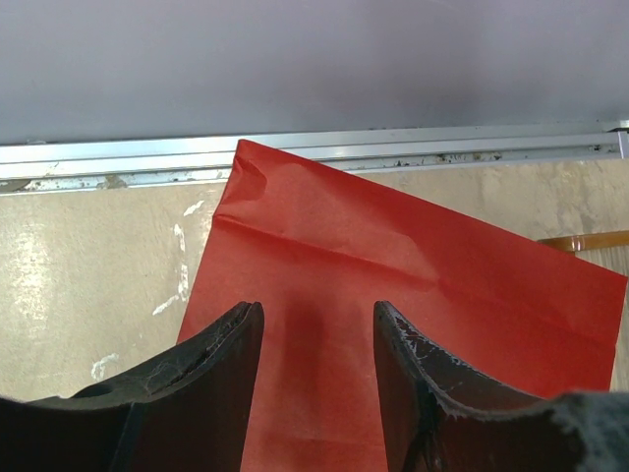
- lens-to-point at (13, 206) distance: 26 centimeters
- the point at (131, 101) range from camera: 26 centimeters
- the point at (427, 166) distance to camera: 33 centimeters
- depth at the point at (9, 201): 26 centimeters
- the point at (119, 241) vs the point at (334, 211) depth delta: 6 centimeters
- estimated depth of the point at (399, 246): 21 centimeters
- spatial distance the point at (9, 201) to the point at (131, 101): 9 centimeters
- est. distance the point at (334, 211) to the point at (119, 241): 15 centimeters
